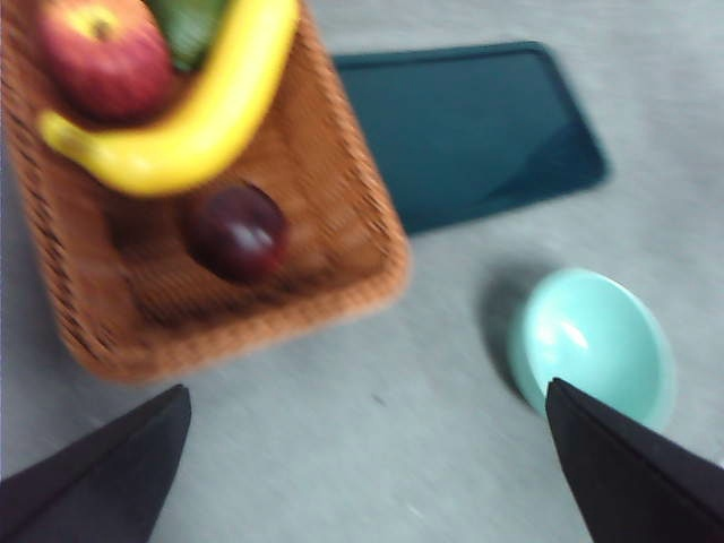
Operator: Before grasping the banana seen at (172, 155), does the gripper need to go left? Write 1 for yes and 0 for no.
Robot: 1
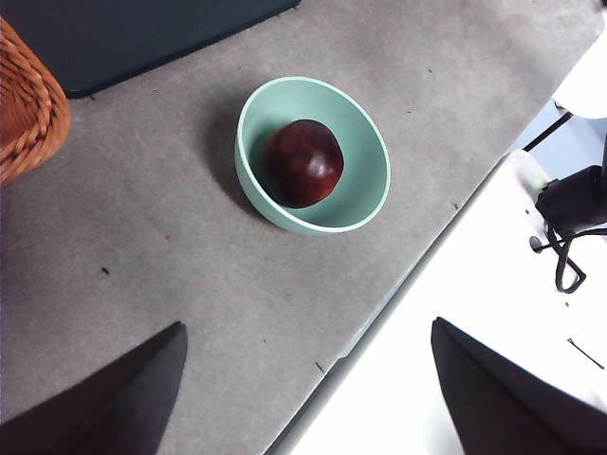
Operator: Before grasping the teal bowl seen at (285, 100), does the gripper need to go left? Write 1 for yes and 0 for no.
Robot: 1
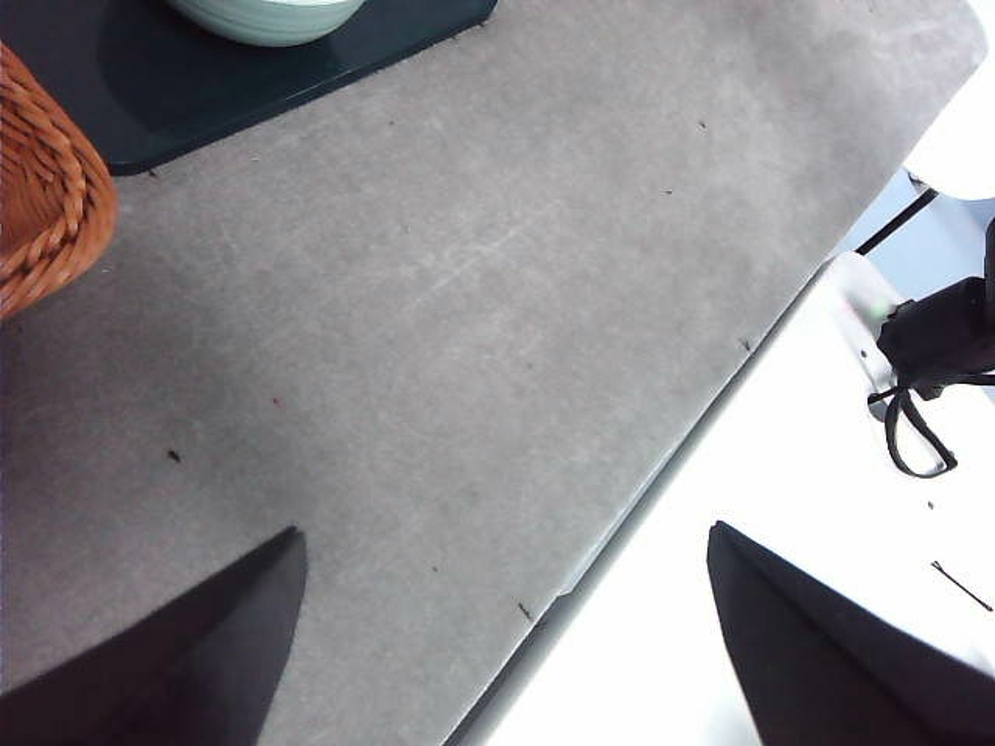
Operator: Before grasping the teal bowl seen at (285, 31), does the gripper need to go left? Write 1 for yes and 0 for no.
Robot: 1
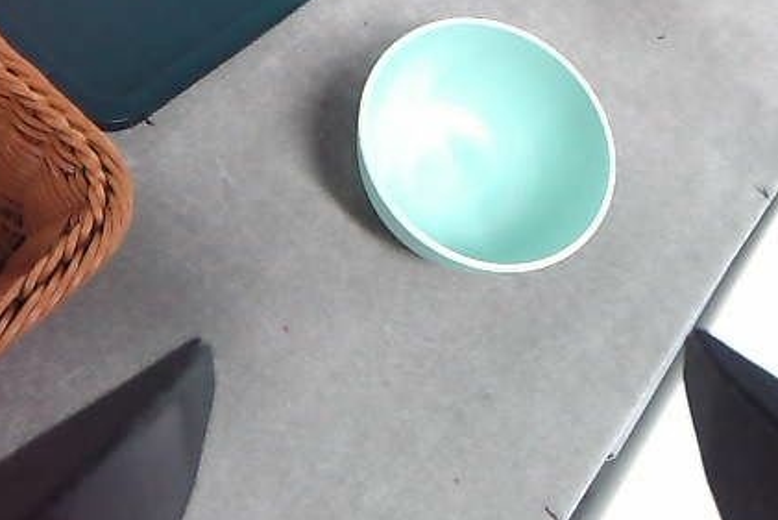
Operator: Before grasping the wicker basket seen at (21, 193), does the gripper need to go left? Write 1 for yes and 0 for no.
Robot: 1
